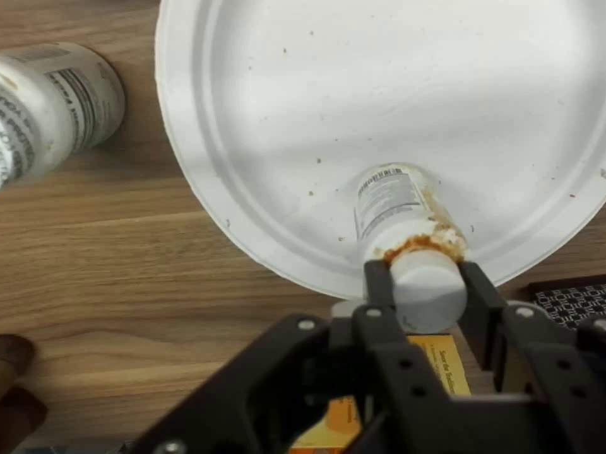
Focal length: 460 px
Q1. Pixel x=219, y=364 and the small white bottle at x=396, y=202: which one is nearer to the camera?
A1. small white bottle at x=396, y=202

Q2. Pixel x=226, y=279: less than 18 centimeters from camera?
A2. no

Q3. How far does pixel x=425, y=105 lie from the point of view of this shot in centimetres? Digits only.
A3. 21.8

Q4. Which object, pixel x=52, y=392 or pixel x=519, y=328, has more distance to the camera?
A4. pixel x=52, y=392

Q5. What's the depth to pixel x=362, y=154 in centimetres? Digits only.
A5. 23.2

